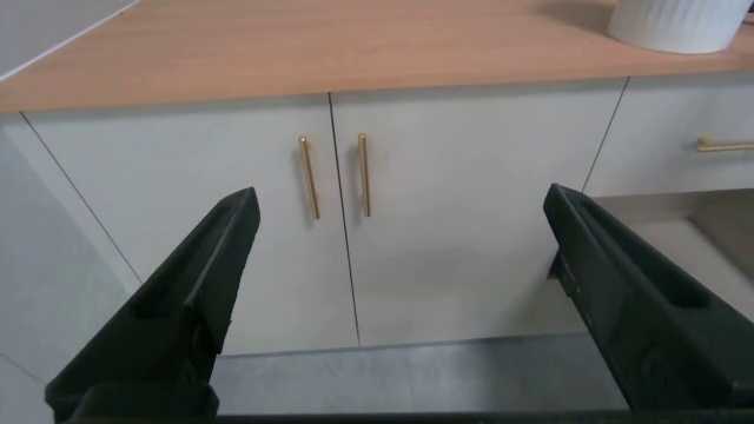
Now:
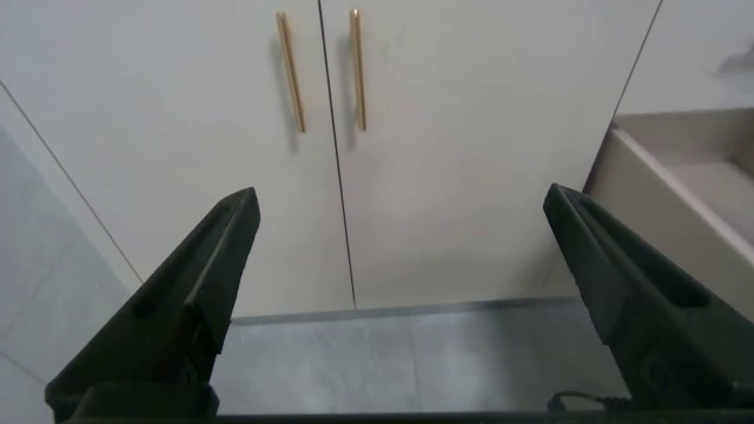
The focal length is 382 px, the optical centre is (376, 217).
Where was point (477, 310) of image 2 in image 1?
[470, 343]
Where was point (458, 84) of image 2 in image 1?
[448, 177]
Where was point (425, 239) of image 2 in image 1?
[421, 290]
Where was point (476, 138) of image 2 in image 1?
[464, 215]
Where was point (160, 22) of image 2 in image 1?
[202, 141]
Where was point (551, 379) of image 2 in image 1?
[533, 407]
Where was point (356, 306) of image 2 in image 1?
[360, 344]
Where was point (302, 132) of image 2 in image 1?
[316, 218]
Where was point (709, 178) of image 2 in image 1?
[671, 236]
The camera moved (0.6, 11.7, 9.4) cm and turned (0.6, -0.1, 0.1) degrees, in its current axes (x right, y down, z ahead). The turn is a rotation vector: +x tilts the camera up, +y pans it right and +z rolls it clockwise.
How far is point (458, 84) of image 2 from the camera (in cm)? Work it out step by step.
Same point in image 1: (448, 177)
Lens distortion: small
Corrected for the turn = (448, 177) rotated by (-0.6, 0.1, -0.1) degrees = (449, 181)
Disparity in y = 181 - 84 = 97 px
Pixels from centre = 181 - 217 = -36 px
Depth = (focal length * move down - pixels from centre * move ahead) / disparity = (382 * 11.7 - (-36) * 9.4) / 97 = (4469.4 - (-338.4)) / 97 = 4807.8 / 97 = 49.6 cm
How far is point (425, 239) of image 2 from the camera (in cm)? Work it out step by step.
Same point in image 1: (421, 290)
Lens distortion: small
Corrected for the turn = (421, 290) rotated by (-0.6, 0.1, -0.1) degrees = (422, 294)
Disparity in y = 294 - 239 = 55 px
Pixels from centre = 294 - 217 = 77 px
Depth = (focal length * move down - pixels from centre * move ahead) / disparity = (382 * 11.7 - 77 * 9.4) / 55 = (4469.4 - 723.8) / 55 = 3745.6 / 55 = 68.1 cm
